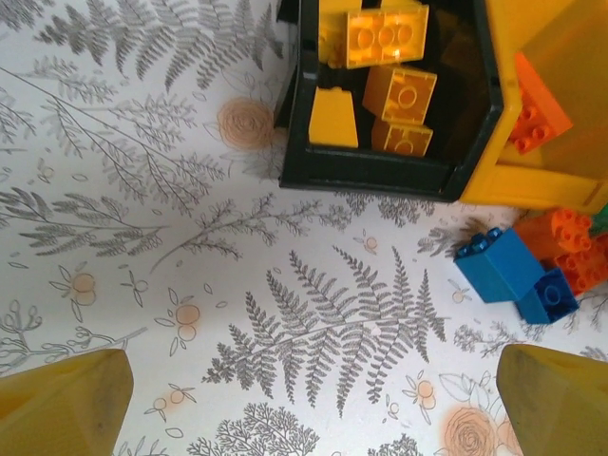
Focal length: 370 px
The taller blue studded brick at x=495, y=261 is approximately 0.043 meters in width.
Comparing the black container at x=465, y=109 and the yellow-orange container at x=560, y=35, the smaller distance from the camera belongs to the black container.
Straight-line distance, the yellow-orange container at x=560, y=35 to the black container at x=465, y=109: 0.156 meters.
